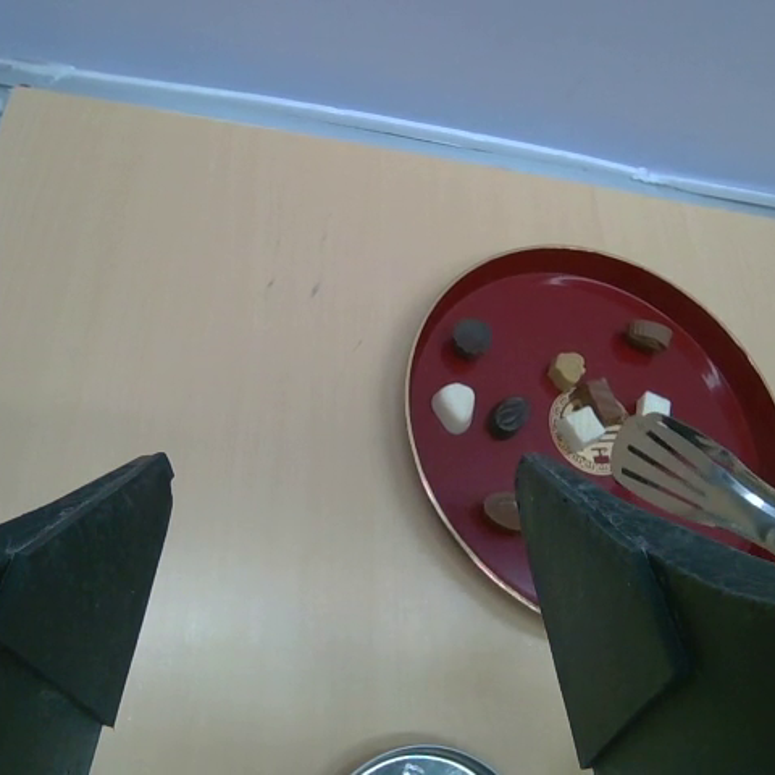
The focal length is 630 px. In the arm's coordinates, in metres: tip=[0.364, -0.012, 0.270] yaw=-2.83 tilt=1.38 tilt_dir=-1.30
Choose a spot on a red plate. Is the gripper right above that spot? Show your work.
Red plate: at (548, 302)
Going straight down, the gripper lands at: (274, 625)
Gap right in the image ≈ 0.203 m
Gap up in the image ≈ 0.249 m
Image right, in the arm's axes = (cos(yaw), sin(yaw)) = (cos(-2.83), sin(-2.83)) = (-0.952, -0.307)
Image up, in the arm's axes = (-sin(yaw), cos(yaw)) = (0.307, -0.952)
Move = gap right × image right + gap up × image up = 0.203 × (-0.952, -0.307) + 0.249 × (0.307, -0.952) = (-0.117, -0.299) m
Target = tip + move = (0.364, -0.012) + (-0.117, -0.299) = (0.247, -0.311) m
Distance to move = √((-0.117)² + (-0.299)²) = 0.321 m
Lined up (within 0.02 m)? 0.321 ≥ 0.02, so no
